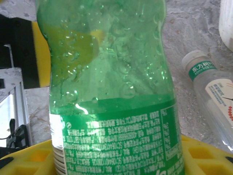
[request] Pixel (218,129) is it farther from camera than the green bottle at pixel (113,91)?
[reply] yes
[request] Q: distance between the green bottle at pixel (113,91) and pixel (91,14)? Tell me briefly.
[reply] Close to 2.6 centimeters.
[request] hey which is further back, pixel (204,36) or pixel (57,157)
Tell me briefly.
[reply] Pixel (204,36) is further.
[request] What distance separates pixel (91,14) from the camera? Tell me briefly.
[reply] Depth: 4.6 centimeters.
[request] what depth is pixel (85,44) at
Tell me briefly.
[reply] Maybe 4.6 centimeters.
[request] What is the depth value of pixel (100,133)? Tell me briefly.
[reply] Roughly 4.3 centimeters from the viewpoint.
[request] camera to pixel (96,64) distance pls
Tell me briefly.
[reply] Somewhere near 4.5 centimeters.
